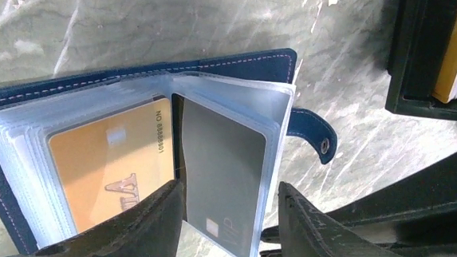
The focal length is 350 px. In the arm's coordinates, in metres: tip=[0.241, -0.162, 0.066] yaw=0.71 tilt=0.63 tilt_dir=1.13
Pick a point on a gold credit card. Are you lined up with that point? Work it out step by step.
Gold credit card: at (112, 153)
Spot straight below the gripper: (195, 149)
Offset right in the image: about -0.038 m
Offset up in the image: about 0.010 m
Image right, in the arm's axes = (cos(yaw), sin(yaw)) = (cos(0.71), sin(0.71)) = (0.758, 0.652)
Image up, in the arm's axes = (-sin(yaw), cos(yaw)) = (-0.652, 0.758)
Move = offset right * image right + offset up * image up = -0.038 * (0.758, 0.652) + 0.010 * (-0.652, 0.758) = (-0.035, -0.017) m
New position = tip + move = (0.241, -0.162) + (-0.035, -0.017) = (0.206, -0.179) m
Length of the move = sqrt((-0.035)^2 + (-0.017)^2) = 0.039 m
Lined up (within 0.02 m)? 0.039 >= 0.02, so no
